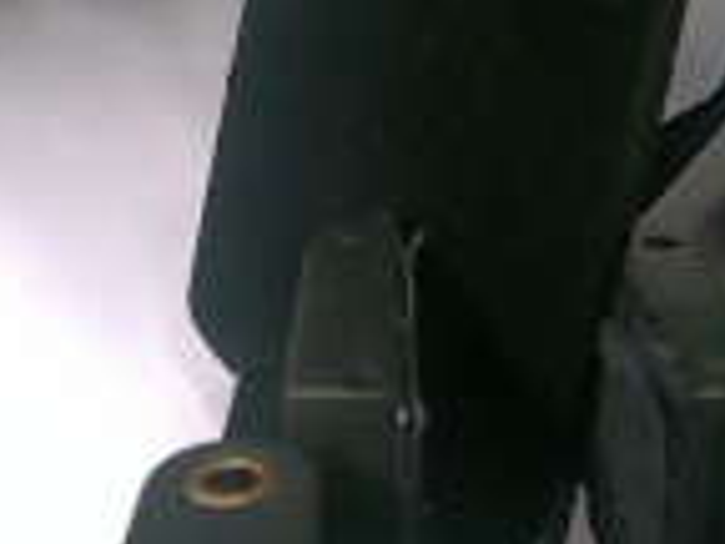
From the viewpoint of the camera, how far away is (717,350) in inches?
2.82

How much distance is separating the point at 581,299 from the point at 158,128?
5.14 inches

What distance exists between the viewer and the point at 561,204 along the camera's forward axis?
0.275 feet

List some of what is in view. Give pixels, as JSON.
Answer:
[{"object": "handle", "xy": [470, 12]}]

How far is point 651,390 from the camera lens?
72mm

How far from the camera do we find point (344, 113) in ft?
0.360

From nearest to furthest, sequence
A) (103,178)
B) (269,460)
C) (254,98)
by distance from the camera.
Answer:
(269,460) → (254,98) → (103,178)

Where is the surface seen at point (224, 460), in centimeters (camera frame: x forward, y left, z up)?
(7.0, 0.9, -1.2)

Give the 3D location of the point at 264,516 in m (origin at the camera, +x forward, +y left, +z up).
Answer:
(0.065, 0.006, -0.014)

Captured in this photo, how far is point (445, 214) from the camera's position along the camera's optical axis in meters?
0.095

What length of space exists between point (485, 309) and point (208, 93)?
120mm

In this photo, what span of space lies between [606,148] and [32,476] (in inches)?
4.53

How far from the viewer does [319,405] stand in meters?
0.072

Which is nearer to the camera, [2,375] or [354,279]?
[354,279]

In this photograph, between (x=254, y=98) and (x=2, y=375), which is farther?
(x=2, y=375)

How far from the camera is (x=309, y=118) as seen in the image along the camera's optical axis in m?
0.118

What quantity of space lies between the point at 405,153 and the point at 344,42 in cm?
1.6

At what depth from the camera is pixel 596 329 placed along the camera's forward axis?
0.083 metres
